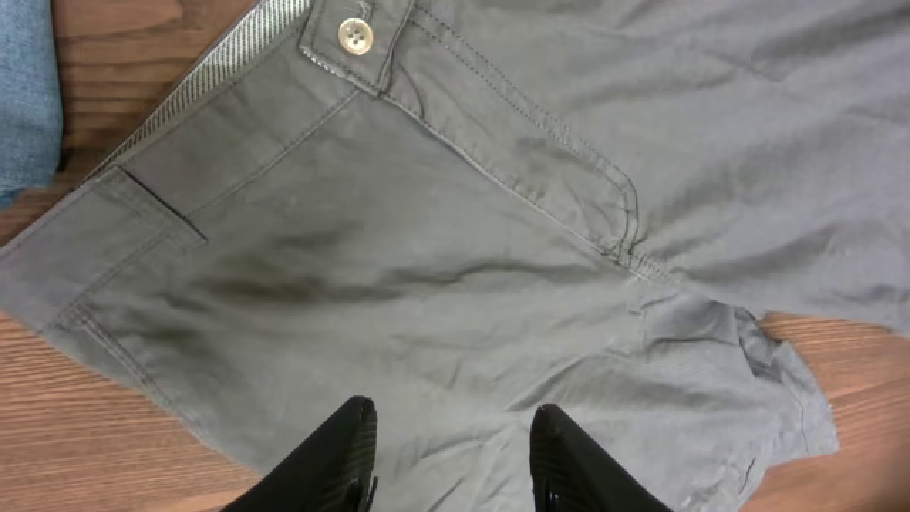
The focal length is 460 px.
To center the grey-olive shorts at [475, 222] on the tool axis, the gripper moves 0.011 m right and 0.025 m down.
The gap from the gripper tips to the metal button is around 0.185 m.
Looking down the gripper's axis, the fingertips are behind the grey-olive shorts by 0.173 m.
